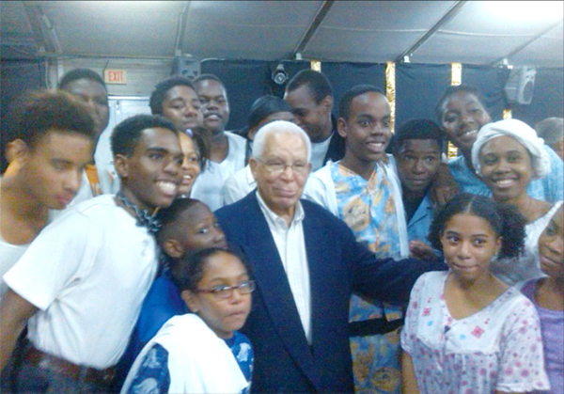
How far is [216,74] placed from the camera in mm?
2061

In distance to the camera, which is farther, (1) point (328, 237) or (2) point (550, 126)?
(2) point (550, 126)

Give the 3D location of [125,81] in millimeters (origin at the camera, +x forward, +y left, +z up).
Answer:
(1400, 483, 357)

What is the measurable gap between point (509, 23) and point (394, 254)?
3.20ft

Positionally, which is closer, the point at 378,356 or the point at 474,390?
the point at 474,390

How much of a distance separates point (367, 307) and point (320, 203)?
0.30 m

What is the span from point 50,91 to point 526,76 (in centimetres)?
208

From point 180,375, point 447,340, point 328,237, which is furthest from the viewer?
point 328,237

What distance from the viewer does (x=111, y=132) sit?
100cm

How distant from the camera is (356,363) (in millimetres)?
1167

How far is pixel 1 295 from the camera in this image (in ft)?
2.61

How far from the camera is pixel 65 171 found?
0.82 metres

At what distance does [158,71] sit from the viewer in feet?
4.75

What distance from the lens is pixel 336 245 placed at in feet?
3.53

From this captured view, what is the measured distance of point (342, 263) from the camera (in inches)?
42.3

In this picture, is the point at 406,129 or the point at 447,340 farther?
the point at 406,129

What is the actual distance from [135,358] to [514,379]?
2.27ft

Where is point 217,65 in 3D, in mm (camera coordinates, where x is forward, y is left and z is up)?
(2004, 284, 581)

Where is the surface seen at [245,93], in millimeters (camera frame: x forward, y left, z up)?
(2418, 193, 551)

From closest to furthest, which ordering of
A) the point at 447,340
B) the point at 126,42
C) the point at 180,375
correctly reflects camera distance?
the point at 180,375 → the point at 447,340 → the point at 126,42

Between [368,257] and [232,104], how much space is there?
157cm

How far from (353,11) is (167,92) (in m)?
0.64

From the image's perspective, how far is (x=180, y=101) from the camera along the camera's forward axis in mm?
1419
